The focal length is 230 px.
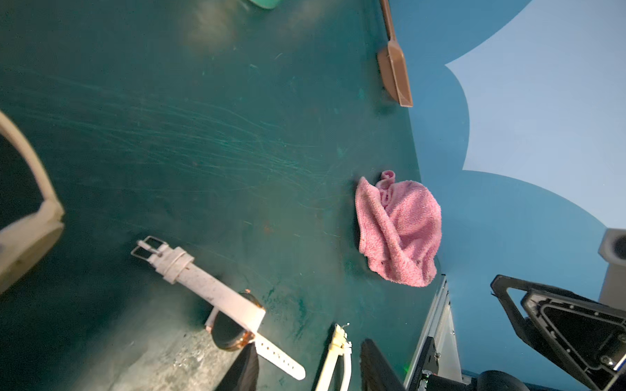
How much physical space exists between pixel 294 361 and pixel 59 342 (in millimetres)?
146

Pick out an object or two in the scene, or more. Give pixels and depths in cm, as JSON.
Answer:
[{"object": "white-strapped watch", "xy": [215, 292], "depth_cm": 11.3}]

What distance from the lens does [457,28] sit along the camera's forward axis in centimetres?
47.6

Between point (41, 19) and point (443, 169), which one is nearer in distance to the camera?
point (41, 19)

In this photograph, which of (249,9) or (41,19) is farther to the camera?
(249,9)

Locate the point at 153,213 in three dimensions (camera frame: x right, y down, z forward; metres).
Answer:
(-0.085, 0.009, 0.122)

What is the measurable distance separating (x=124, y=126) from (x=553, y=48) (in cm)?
60.6

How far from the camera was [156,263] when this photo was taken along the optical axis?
110mm

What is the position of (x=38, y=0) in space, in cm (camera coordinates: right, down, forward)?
(-11.7, -7.8, 10.4)

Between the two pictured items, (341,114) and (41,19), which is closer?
(41,19)

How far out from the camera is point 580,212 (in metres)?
0.43

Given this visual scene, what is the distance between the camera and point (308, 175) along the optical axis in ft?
0.74

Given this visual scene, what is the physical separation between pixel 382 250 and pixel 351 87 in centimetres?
20.2

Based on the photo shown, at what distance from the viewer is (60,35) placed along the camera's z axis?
10.7 centimetres

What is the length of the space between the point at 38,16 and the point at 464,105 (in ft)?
1.93

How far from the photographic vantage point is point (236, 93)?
17.5cm

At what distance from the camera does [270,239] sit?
180 mm

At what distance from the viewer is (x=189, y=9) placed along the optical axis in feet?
0.52
